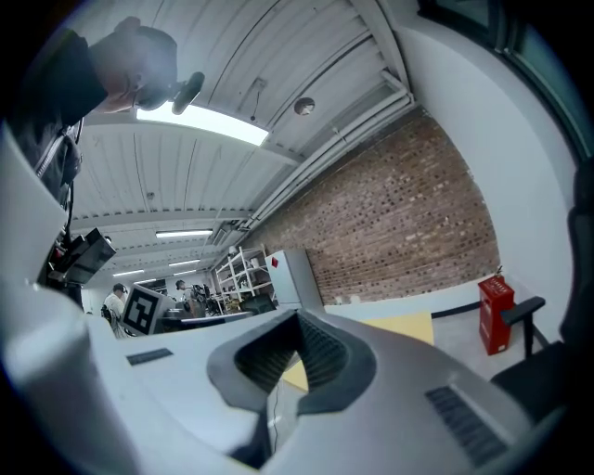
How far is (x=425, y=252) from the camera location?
4.171 ft

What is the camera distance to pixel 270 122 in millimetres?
1359

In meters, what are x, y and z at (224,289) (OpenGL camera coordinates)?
(-2.637, -1.835, -4.553)

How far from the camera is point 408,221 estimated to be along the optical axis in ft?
4.528

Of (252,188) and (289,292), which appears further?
(252,188)

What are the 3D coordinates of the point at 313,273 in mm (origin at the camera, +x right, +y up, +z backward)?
(282, -608, -2435)

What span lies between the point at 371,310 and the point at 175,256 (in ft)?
18.453

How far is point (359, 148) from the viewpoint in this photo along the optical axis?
1666 mm

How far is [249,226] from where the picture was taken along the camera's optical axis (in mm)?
3337

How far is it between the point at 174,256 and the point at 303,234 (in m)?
4.511

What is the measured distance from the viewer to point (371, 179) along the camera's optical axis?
1.626m

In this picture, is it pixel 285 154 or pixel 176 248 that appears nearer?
pixel 285 154

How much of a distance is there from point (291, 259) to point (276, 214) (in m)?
1.281

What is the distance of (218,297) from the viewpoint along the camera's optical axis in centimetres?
463.8

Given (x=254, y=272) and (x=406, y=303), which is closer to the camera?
(x=406, y=303)

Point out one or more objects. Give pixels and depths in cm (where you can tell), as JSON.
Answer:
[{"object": "table", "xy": [404, 327], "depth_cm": 52.7}, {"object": "red box", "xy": [496, 316]}]

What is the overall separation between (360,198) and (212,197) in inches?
98.80

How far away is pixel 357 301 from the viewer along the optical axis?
1.900 m
